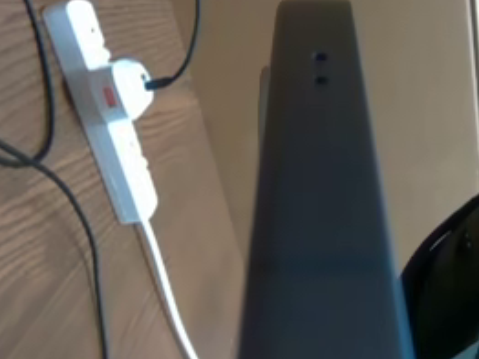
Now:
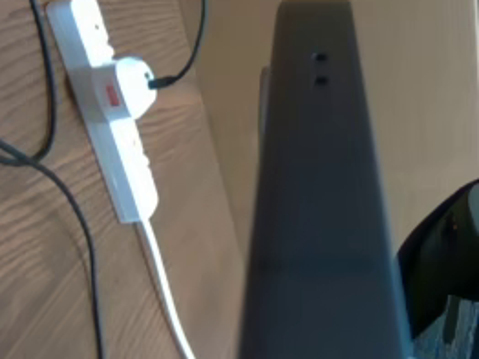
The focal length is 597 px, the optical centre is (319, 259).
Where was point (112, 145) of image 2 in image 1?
[110, 147]
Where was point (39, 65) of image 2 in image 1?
[36, 68]
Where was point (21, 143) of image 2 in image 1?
[22, 144]
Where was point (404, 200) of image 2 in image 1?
[402, 197]
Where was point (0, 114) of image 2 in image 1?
[1, 116]
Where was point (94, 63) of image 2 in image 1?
[90, 65]
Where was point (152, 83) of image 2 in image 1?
[149, 84]
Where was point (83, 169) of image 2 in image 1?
[82, 170]
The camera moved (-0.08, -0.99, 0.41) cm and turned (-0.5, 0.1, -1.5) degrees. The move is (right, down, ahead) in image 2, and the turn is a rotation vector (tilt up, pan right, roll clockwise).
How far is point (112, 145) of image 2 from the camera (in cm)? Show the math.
Same point in image 1: (110, 147)
Lens distortion: small
With the camera's turn undone = (110, 147) rotated by (0.5, -0.1, 1.5) degrees = (112, 136)
Shift in y = 136 - 145 = -9 px, too small to triangulate
Estimated depth ≈ 54.7 cm
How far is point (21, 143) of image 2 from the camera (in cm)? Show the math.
Same point in image 1: (22, 144)
Lens distortion: small
With the camera's turn undone = (22, 144) rotated by (0.5, -0.1, 1.5) degrees = (23, 131)
Shift in y = 131 - 143 = -12 px
Pixels from centre = 131 - 259 = -128 px
Depth = (focal length × move down - pixels from centre × move ahead) / shift = (597 × (-0.99) - (-128) × 0.41) / (-12) = (-591.03 - (-52.48)) / (-12) = -538.55 / (-12) = 44.9 cm
